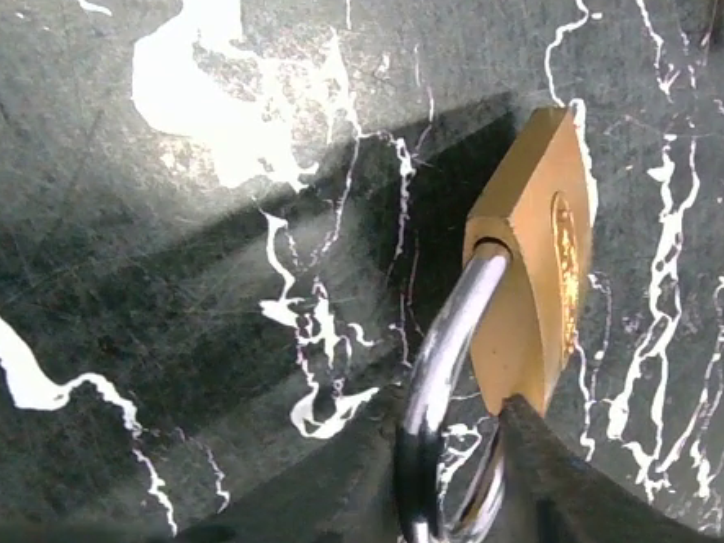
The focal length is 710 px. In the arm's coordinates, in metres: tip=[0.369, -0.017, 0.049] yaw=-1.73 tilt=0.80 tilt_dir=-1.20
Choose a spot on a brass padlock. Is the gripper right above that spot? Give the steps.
Brass padlock: pixel (507, 319)
Where the gripper would land: (364, 345)
Error right in the picture ≈ 0.019 m
Error up in the picture ≈ 0.012 m
Picture right, in the arm's axes = (cos(yaw), sin(yaw)) = (cos(-1.73), sin(-1.73)) = (-0.159, -0.987)
Picture up, in the arm's axes = (-sin(yaw), cos(yaw)) = (0.987, -0.159)
Move = error right × picture right + error up × picture up = 0.019 × (-0.159, -0.987) + 0.012 × (0.987, -0.159) = (0.009, -0.021) m
Goal = tip + move = (0.369, -0.017) + (0.009, -0.021) = (0.378, -0.038) m
Distance to move = √(0.009² + (-0.021)²) = 0.023 m
Lined up (within 0.02 m)? 0.023 ≥ 0.02, so no
